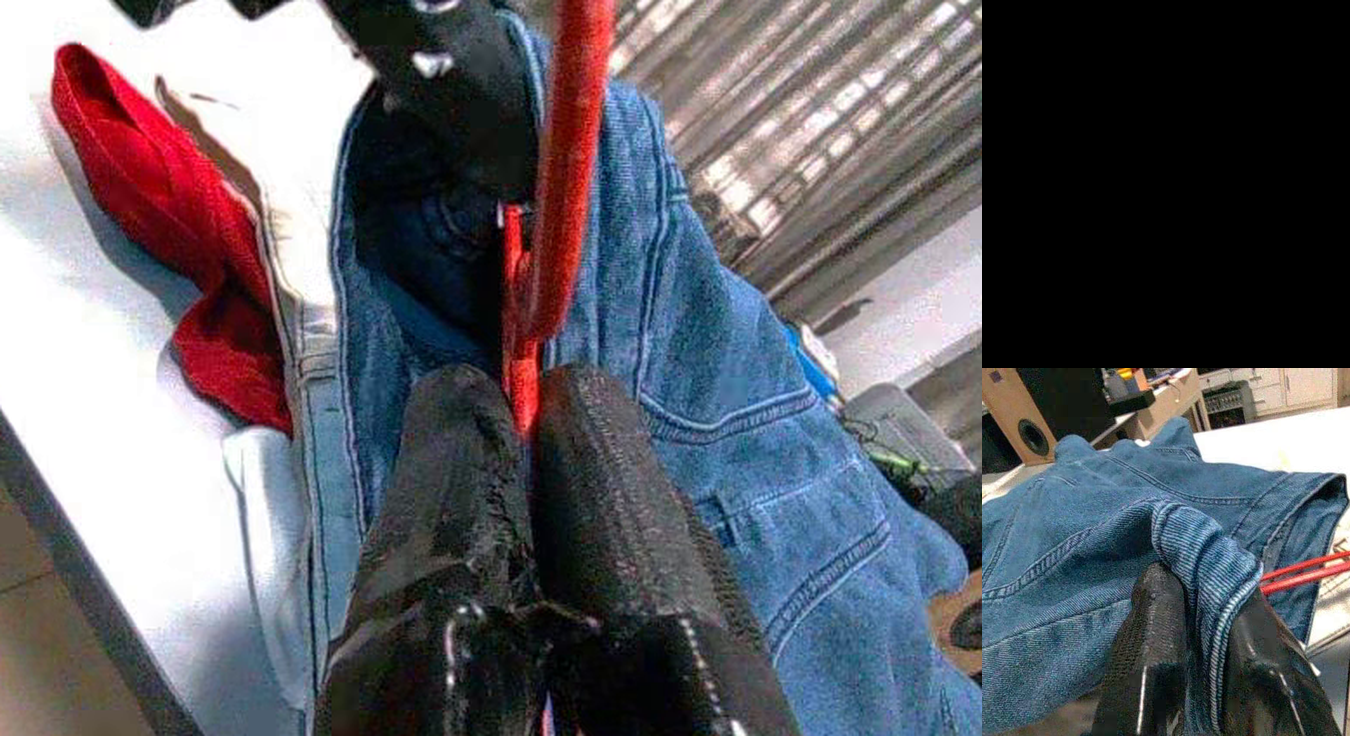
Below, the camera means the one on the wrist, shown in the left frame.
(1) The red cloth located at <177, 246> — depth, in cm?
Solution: 28.5
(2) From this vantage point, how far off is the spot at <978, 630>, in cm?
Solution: 85.7
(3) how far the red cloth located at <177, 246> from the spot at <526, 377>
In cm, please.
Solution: 24.5
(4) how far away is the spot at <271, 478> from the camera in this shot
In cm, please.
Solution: 23.6
